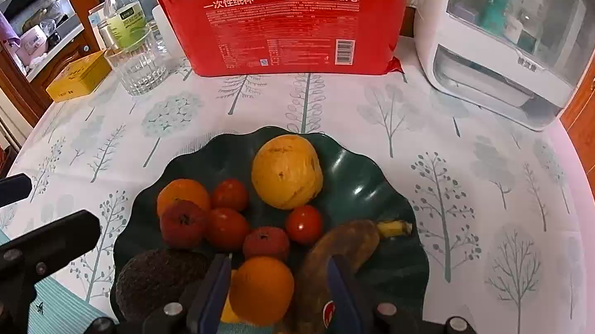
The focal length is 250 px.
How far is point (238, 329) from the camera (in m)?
0.163
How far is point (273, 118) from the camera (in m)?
0.267
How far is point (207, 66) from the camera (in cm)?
30.3
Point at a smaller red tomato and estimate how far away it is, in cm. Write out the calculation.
Position in the image: (304, 224)
Opposite edges: (304, 205), (304, 245)
Apparent span = 245 - 205 = 40 px
Real span ≈ 2.8 cm
Distance = focal length × real span / apparent span = 250 × 2.8 / 40 = 17.5 cm
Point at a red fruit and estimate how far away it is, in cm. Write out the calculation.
Position in the image: (267, 241)
Opposite edges: (244, 241), (289, 245)
Apparent span = √((289 - 244)² + (245 - 241)²) = 45 px
Real span ≈ 3.1 cm
Distance = focal length × real span / apparent span = 250 × 3.1 / 45 = 17.2 cm
